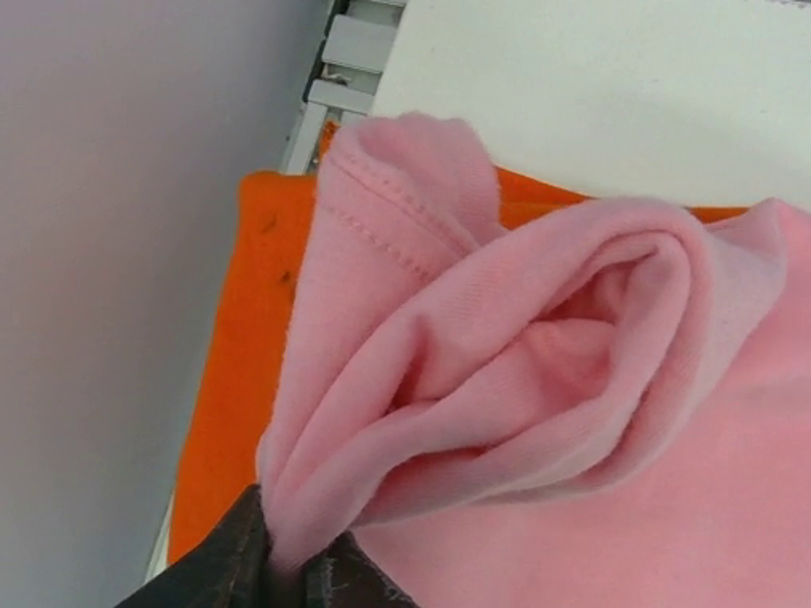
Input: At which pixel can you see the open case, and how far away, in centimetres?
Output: No open case visible.
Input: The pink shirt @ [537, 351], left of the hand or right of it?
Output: Right.
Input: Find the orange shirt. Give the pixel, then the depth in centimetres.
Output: [225, 367], 27cm
